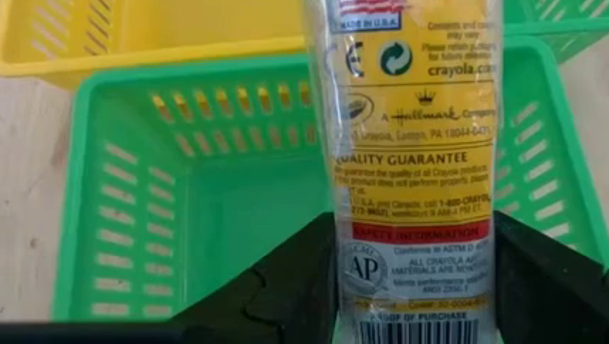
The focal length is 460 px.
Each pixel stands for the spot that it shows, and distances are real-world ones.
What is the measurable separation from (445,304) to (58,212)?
168mm

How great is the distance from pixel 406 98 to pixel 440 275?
0.109 feet

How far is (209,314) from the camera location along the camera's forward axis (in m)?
0.062

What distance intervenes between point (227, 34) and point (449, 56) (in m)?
0.161

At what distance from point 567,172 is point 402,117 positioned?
83 millimetres

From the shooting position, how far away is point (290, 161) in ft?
0.641

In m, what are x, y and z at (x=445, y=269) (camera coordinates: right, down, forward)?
(0.026, 0.018, 0.084)

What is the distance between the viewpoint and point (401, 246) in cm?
8.5

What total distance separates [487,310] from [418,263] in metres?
0.018

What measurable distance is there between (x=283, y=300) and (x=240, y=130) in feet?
0.388

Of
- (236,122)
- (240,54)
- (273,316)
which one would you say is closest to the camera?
(273,316)

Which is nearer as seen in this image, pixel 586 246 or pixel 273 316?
pixel 273 316

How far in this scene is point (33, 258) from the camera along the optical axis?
0.193 m

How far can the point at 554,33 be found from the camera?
0.144 metres

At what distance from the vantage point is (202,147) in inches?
7.31

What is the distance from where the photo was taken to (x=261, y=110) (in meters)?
0.166

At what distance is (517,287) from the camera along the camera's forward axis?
0.267ft

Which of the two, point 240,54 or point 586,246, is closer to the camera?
point 586,246

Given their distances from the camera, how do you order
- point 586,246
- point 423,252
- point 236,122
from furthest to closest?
1. point 236,122
2. point 586,246
3. point 423,252

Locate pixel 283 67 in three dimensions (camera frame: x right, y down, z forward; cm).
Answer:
(-0.6, -3.3, 14.7)

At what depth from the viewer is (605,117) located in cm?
19.4

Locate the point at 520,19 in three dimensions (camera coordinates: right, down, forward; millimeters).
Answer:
(105, -74, 210)

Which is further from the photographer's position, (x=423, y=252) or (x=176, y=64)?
(x=176, y=64)
